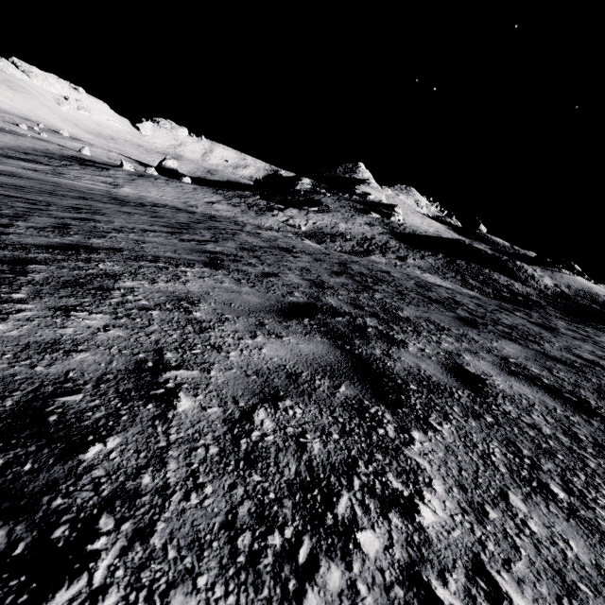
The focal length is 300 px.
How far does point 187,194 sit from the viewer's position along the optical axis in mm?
30641

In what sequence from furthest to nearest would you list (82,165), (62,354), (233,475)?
(82,165), (62,354), (233,475)

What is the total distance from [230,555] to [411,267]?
1013 inches

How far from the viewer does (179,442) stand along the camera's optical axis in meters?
1.09

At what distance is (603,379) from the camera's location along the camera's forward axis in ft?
13.5

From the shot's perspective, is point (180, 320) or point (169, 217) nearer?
point (180, 320)

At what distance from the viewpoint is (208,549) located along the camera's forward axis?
0.77 meters

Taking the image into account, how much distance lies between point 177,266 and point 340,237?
27228mm

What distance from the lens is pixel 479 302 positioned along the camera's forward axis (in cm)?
1168

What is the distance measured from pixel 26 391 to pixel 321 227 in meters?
33.3

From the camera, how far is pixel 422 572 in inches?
34.3

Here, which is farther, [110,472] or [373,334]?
[373,334]

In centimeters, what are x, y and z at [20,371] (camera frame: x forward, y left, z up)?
(122, 114, -28)

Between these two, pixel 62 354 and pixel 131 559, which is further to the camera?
pixel 62 354

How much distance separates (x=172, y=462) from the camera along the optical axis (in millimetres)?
1000

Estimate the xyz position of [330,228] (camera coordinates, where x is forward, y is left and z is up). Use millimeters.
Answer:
(33438, -3083, 8203)

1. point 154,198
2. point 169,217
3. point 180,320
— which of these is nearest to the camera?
point 180,320

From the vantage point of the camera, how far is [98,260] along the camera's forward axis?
3.48m

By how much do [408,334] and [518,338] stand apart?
3.20m

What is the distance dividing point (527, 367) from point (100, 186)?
27.8 metres

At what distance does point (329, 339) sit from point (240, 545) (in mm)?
2182

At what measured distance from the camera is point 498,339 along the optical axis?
5125mm

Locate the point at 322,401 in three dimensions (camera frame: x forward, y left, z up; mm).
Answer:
(1694, -114, -553)
